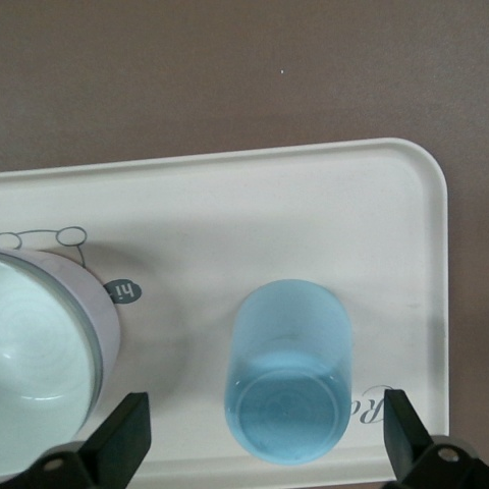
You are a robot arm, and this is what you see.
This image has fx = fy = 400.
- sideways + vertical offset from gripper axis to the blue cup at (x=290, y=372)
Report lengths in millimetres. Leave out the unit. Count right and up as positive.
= (9, 12)
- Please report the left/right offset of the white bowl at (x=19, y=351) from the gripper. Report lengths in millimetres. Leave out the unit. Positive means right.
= -155
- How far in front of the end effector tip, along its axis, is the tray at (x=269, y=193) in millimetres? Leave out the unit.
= 76
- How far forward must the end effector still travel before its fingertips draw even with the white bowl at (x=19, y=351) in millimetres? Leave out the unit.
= 72
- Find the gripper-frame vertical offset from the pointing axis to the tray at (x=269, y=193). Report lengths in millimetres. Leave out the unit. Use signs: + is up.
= 89
